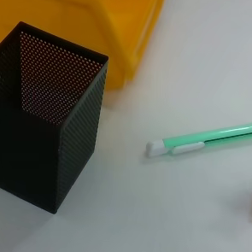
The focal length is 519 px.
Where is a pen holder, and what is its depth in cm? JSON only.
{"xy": [37, 126], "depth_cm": 32.5}
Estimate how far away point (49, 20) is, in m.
0.416
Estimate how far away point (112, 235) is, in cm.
39.3
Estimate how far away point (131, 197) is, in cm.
41.4
